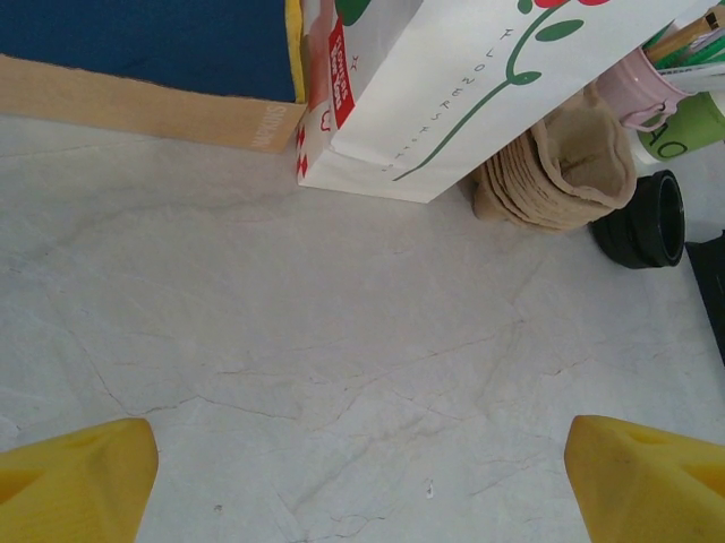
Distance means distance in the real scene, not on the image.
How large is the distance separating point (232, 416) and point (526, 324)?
0.250 metres

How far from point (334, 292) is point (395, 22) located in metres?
0.170

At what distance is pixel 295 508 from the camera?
25.4cm

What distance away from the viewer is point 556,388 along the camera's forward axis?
1.211 feet

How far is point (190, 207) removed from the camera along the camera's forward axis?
28.1cm

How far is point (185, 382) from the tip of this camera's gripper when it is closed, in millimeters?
187

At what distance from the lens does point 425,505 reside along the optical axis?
0.949 ft

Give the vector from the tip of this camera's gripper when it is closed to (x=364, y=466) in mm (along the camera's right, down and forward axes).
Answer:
(4, 87, 187)

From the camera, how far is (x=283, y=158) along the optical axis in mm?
321

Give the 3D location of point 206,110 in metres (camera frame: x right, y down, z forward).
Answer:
(-0.088, -0.096, 0.262)

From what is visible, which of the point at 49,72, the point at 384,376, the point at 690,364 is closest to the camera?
the point at 49,72

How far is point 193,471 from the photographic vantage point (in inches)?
9.38

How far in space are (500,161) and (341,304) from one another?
0.525 ft

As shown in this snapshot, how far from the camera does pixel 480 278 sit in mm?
368

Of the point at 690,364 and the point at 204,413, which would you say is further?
the point at 690,364

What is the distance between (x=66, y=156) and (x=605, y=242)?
1.499 feet

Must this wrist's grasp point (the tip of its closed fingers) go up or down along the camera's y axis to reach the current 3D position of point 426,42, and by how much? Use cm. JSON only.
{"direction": "up", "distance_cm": 13.9}

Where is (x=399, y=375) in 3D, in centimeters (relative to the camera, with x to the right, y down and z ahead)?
(3.0, 7.1, 31.0)

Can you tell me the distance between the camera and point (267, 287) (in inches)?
11.30

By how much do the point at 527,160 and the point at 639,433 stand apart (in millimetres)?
260

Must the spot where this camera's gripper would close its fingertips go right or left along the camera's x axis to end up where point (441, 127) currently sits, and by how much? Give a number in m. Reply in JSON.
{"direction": "right", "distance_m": 0.048}

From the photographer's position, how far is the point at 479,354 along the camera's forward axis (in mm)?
345

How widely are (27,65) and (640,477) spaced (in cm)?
28.5

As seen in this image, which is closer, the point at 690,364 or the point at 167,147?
the point at 167,147

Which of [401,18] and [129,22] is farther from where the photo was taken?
[129,22]

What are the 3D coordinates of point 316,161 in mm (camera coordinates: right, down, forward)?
(-26, -73, 290)

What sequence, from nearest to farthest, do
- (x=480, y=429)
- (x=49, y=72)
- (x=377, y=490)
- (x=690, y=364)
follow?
(x=49, y=72), (x=377, y=490), (x=480, y=429), (x=690, y=364)
